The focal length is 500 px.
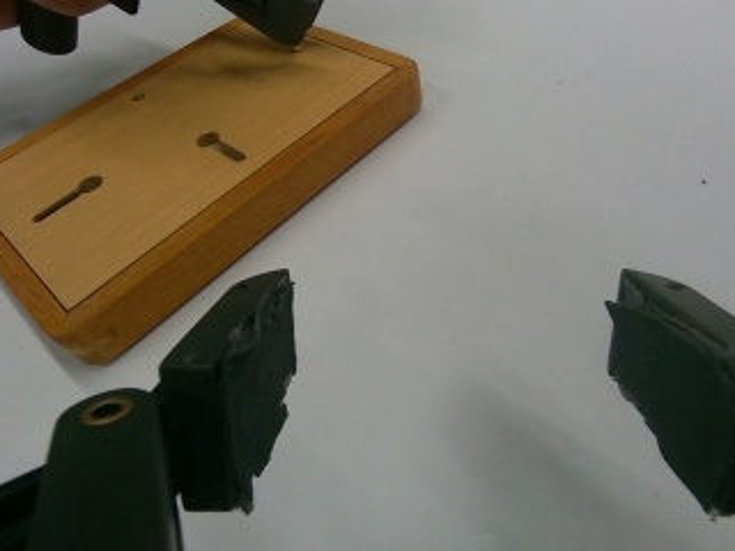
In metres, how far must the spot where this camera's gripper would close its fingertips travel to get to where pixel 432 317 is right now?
0.049

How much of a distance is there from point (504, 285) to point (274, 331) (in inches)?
3.77

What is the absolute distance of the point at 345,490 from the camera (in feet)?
0.436

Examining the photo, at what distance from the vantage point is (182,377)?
69 millimetres

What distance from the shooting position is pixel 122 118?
226 mm

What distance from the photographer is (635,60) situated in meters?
0.221

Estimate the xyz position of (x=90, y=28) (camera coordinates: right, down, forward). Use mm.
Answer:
(-179, -161, 340)

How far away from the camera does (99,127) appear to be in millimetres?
224

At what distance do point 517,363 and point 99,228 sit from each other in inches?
5.90

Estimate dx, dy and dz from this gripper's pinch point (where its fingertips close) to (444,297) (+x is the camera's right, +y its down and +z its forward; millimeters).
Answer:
(7, -1, 52)

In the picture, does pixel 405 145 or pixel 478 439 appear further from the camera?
pixel 405 145

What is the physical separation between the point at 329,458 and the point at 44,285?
11.0 cm

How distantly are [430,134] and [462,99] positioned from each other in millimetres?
28

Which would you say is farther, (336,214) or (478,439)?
(336,214)

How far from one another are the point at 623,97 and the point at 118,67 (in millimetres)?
278

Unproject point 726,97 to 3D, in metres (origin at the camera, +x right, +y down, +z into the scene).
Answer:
(0.150, -0.075, 0.195)

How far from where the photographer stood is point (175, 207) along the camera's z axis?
0.182 meters

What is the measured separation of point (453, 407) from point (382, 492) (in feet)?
0.098

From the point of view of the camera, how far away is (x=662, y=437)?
7.6cm

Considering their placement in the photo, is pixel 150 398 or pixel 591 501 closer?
pixel 150 398

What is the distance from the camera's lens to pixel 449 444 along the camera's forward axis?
135 millimetres

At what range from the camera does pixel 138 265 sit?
0.169 m

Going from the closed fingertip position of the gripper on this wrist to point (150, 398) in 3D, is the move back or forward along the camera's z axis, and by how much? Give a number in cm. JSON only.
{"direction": "back", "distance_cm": 4.1}

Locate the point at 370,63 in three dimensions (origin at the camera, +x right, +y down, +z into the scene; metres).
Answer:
(0.002, -0.092, 0.217)

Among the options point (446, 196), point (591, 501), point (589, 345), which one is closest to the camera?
point (591, 501)

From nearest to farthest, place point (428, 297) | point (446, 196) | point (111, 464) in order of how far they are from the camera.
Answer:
point (111, 464) → point (428, 297) → point (446, 196)

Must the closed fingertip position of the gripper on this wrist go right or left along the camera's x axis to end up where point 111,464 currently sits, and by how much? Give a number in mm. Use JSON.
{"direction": "left", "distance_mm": 47}
